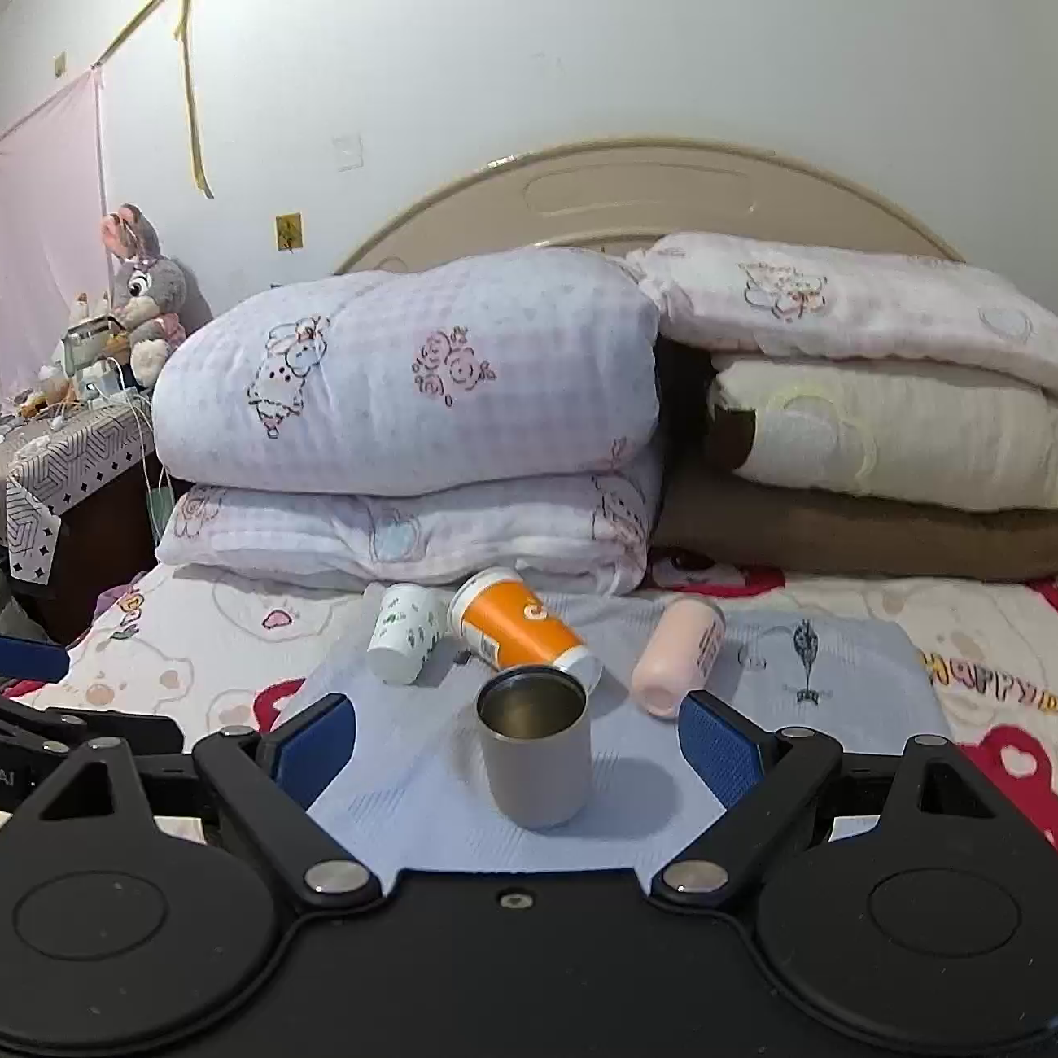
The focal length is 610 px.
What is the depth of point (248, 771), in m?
0.08
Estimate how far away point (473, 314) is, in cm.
56.2
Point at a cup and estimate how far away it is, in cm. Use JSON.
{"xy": [532, 710], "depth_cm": 41.1}
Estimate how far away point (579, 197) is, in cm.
90.4
